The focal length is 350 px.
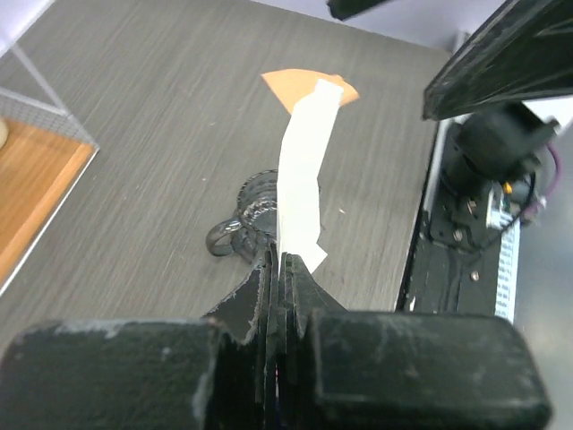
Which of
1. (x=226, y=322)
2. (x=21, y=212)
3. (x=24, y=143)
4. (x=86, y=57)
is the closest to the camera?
(x=226, y=322)

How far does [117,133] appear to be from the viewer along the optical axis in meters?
0.515

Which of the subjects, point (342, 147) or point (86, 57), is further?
point (86, 57)

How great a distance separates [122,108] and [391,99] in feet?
1.371

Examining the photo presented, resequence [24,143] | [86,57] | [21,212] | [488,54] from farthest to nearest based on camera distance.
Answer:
[86,57] > [24,143] > [21,212] > [488,54]

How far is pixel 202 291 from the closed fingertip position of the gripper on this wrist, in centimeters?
30.0

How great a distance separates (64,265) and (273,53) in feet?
1.471

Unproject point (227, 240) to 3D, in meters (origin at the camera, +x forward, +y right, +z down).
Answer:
(0.430, -0.073, 0.029)

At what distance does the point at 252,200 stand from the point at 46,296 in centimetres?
27.4

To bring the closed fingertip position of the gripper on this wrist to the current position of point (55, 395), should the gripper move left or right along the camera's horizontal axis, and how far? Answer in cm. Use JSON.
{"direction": "left", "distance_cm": 1.6}

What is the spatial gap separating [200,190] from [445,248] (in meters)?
0.332

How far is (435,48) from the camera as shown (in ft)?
1.972

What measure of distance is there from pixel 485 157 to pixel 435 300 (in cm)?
17.6

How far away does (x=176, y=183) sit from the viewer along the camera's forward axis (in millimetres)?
483

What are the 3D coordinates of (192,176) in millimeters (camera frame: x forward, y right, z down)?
(488, -131, -57)

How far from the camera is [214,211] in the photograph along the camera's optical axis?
1.531 ft

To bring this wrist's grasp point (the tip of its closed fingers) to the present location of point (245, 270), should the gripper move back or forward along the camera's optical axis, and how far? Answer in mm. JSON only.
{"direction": "forward", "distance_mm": 286}

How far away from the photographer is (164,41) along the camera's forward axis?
0.594 metres

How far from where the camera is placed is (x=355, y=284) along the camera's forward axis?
16.98 inches

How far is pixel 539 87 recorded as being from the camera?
0.125 meters

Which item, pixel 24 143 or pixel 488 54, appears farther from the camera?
pixel 24 143

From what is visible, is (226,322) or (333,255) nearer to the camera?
(226,322)

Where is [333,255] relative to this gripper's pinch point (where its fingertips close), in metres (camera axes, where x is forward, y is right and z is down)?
(0.296, 0.062, 0.031)

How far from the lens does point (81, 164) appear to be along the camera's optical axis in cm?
48.0

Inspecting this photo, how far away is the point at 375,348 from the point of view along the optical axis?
32mm

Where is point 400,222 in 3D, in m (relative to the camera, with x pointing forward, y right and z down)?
(0.466, 0.150, 0.008)

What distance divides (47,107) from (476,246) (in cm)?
56.5
